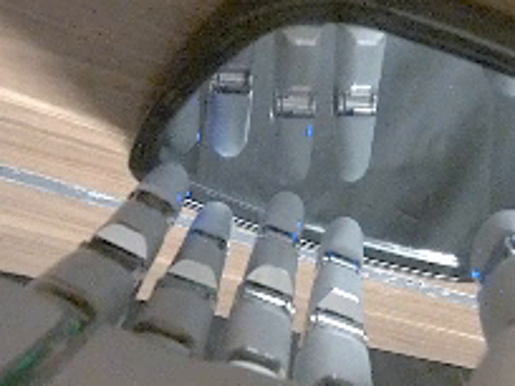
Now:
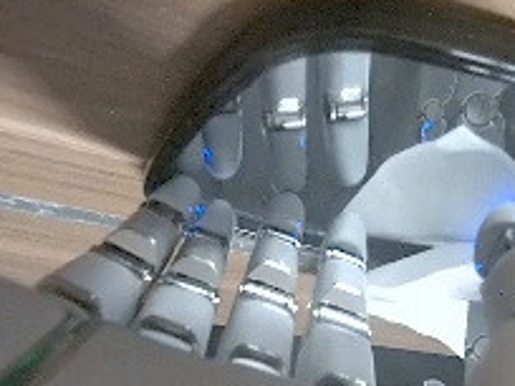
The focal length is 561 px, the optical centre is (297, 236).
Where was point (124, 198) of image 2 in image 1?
[31, 150]
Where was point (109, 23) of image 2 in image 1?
out of view
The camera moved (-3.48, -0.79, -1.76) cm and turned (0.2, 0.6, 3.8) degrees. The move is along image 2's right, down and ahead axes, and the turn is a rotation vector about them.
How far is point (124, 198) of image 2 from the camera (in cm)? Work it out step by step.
Match in image 1: (31, 150)
Lens distortion: small, but non-square pixels can throw off triangulation
Depth by eye: about 23.1 cm
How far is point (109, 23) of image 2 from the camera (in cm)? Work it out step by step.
Match in image 1: out of view, so can't triangulate
Depth by eye: about 12.7 cm
